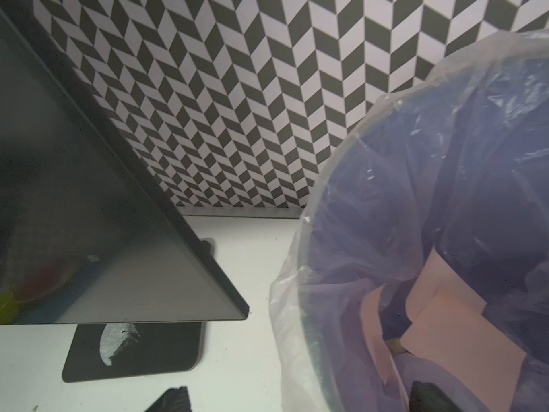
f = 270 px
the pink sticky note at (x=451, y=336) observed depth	23.0 cm
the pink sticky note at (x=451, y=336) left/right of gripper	Right
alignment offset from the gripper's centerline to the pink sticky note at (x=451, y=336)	Right: 15.0 cm / down: 8.5 cm
